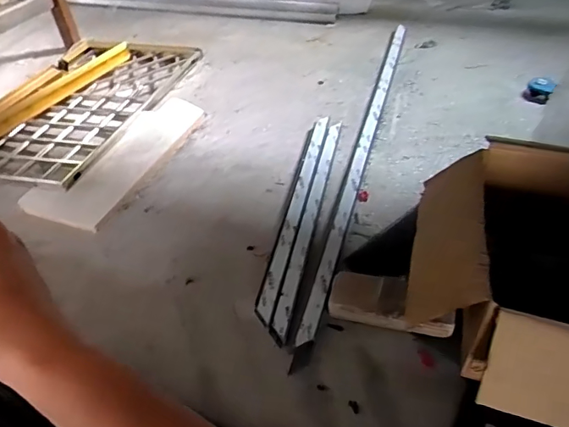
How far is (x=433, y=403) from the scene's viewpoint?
2.246 feet

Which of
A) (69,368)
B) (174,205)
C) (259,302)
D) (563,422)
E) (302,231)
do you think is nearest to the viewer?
(69,368)

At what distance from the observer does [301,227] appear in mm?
975

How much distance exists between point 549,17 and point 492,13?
0.193 metres

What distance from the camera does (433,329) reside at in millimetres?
754

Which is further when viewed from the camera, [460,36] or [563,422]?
[460,36]

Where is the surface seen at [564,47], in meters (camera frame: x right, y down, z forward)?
(0.801, -0.474, 1.373)

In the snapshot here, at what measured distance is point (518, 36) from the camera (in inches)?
59.82

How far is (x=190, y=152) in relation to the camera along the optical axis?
122.8cm

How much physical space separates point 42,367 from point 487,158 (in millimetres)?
768

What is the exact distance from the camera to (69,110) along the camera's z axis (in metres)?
1.422

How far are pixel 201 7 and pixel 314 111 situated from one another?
96.8cm

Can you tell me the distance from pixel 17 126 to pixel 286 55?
850mm

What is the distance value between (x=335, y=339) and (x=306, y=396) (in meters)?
0.105

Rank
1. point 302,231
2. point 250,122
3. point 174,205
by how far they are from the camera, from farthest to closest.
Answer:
point 250,122 > point 174,205 > point 302,231

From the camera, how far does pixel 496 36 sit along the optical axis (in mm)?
1567

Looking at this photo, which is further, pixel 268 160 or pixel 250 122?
pixel 250 122

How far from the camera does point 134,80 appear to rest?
5.034 ft

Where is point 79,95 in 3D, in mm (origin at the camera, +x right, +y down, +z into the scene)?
(-634, -365, 1482)

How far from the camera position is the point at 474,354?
2.103 ft

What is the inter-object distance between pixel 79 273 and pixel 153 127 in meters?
0.500

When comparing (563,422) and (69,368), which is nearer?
(69,368)

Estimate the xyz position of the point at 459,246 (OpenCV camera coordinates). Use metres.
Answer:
(0.250, 0.047, 0.685)
